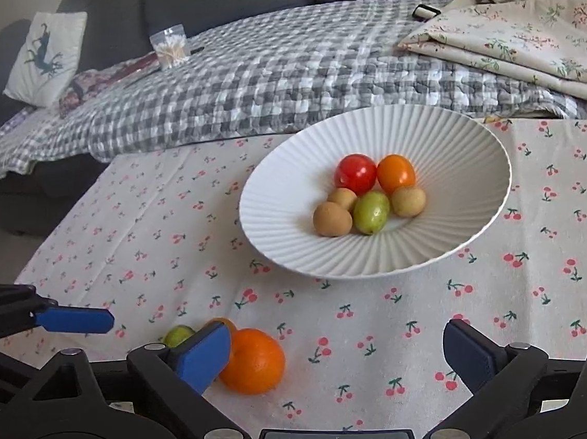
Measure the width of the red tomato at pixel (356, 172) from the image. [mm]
~33 mm

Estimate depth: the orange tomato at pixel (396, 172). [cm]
~30.4 cm

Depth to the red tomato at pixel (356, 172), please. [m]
~0.310 m

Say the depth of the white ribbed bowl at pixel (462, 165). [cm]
~29.7 cm

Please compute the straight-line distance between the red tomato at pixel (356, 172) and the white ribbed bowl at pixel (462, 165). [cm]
~8.6 cm

